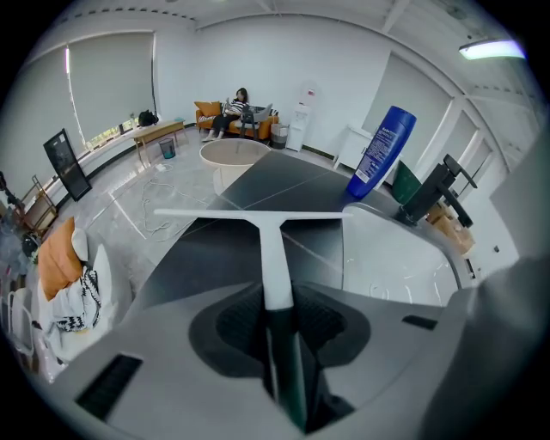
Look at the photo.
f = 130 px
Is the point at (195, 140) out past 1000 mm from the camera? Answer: yes
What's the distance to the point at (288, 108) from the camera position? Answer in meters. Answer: 2.054 m
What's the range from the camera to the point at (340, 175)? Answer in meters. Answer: 0.286 m
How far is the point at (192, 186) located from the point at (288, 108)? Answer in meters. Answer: 2.285 m
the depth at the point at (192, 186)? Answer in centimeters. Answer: 121.2 cm
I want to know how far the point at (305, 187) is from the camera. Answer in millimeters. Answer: 231 mm
